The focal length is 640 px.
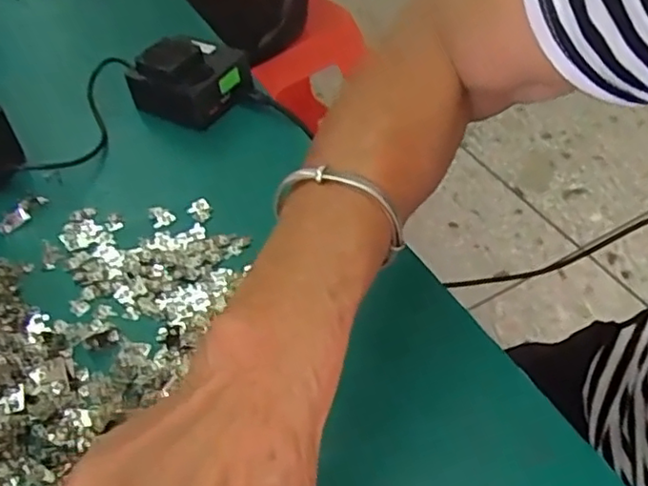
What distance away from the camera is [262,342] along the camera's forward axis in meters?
0.227

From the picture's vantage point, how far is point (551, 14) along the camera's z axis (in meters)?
0.254

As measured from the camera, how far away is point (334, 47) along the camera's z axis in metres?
1.128

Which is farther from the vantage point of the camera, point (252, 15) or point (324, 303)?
point (252, 15)

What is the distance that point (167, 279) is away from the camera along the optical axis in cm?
40.1

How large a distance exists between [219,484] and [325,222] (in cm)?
11.1

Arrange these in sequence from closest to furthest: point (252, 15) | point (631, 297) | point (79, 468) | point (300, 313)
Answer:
point (79, 468) → point (300, 313) → point (252, 15) → point (631, 297)

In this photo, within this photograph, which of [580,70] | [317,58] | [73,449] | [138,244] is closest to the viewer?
[580,70]

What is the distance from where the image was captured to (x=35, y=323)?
1.251 feet

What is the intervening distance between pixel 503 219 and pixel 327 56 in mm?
551

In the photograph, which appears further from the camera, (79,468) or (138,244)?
(138,244)

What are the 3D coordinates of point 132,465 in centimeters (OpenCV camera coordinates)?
(-6.0, 7.0, 20.0)

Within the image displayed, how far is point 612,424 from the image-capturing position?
431 millimetres

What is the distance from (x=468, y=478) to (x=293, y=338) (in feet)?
0.583

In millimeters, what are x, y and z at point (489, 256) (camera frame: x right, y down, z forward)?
(348, 29, 1344)

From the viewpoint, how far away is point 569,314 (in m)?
1.244

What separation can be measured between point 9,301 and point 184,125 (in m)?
0.194

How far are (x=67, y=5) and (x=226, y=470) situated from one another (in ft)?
2.074

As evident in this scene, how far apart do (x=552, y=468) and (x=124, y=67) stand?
41.8cm

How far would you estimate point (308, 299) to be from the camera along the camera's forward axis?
23.9cm

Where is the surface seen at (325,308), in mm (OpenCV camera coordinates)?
(1, 24, 239)

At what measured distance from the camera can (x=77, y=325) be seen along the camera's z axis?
1.253 ft

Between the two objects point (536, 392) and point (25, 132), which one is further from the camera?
point (25, 132)
